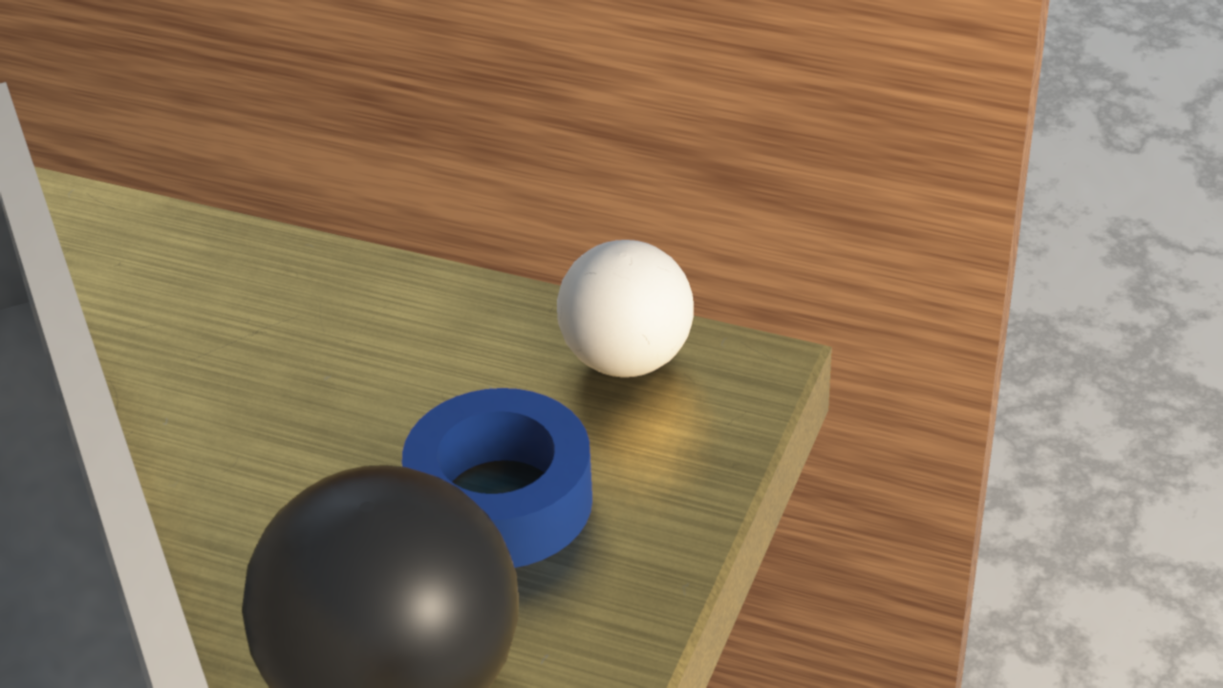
Give your best guess for how wide the ball at (625,308) is. 1.5 in
